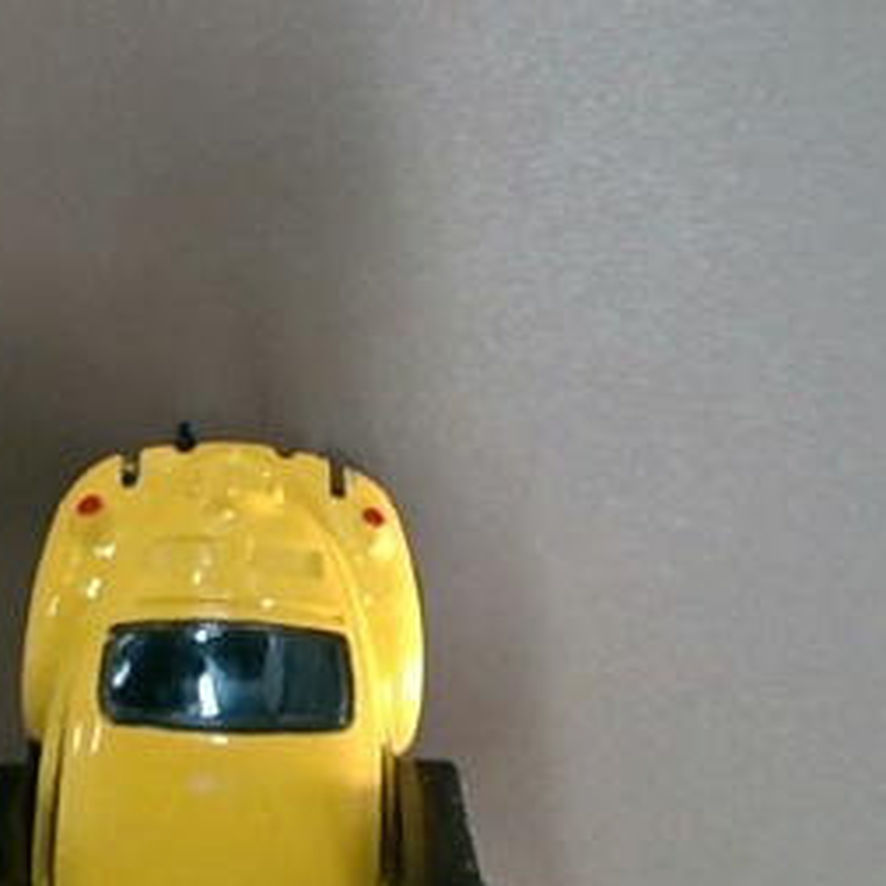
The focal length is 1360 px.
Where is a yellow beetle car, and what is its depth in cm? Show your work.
Location: (225, 621)
Opposite edges: (35, 791), (388, 805)
Size in the image = √((388 - 35)² + (805 - 791)²) = 353 px
Real size ≈ 3.5 cm
Depth = focal length · real size / size in the image = 1360 · 3.5 / 353 = 13.5 cm
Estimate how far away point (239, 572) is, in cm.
13.8
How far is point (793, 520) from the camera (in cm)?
17.3
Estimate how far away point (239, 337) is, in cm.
17.0
